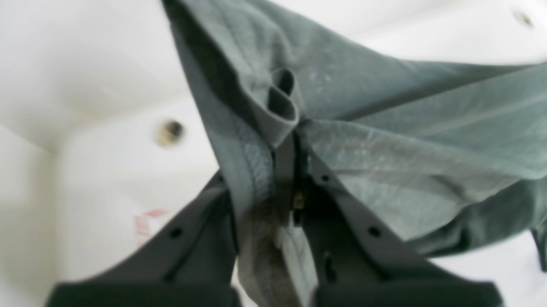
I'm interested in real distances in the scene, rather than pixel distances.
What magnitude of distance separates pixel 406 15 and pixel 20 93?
0.825 m

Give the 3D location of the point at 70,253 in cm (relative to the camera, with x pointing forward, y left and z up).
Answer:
(41.9, 38.0, -18.0)

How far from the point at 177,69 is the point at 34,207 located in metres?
0.413

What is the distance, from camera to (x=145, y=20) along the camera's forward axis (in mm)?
406

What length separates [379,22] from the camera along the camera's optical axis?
1.712 feet

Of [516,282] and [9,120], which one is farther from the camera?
[9,120]

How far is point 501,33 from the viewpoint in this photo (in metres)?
0.486

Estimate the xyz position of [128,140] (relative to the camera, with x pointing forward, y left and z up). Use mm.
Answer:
(508, 328, 33)

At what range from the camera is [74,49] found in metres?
0.411

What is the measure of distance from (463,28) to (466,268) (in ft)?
1.637

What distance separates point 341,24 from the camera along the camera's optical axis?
19.61 inches

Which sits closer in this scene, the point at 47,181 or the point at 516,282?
the point at 516,282

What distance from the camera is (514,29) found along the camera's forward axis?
48.5cm

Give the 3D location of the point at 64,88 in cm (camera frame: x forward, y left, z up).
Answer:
(46.2, 43.2, 13.7)

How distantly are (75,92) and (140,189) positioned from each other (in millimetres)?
251

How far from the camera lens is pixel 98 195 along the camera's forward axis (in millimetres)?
461

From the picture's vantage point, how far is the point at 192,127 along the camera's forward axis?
49.8 centimetres

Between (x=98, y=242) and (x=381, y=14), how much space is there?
732 mm

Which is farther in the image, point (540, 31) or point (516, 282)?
point (540, 31)

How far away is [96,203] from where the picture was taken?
0.454 meters

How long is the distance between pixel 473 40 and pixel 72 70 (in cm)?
81.5
